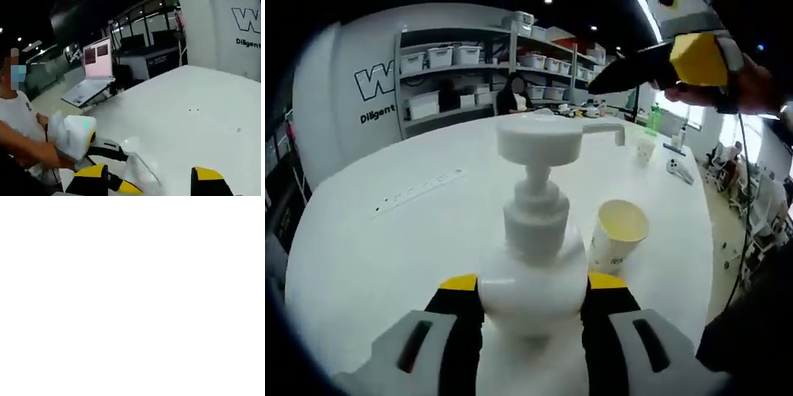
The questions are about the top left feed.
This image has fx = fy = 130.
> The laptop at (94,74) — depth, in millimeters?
The depth is 807 millimeters.
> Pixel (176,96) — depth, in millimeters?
The depth is 645 millimeters.
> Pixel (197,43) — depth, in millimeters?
The depth is 2212 millimeters.
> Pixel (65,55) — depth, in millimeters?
The depth is 3805 millimeters.
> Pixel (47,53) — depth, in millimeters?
The depth is 3462 millimeters.
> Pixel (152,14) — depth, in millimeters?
The depth is 3430 millimeters.
